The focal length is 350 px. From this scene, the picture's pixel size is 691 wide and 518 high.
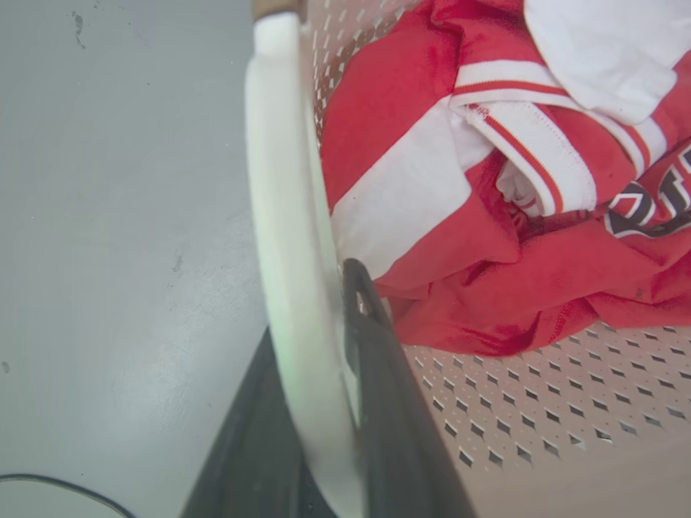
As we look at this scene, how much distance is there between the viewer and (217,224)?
0.361 metres

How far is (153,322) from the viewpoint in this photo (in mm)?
386

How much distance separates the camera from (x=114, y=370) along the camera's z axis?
37.8cm

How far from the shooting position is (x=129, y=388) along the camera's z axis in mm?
378

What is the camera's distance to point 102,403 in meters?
0.374

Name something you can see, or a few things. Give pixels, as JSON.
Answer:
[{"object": "basket wall", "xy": [599, 403]}]
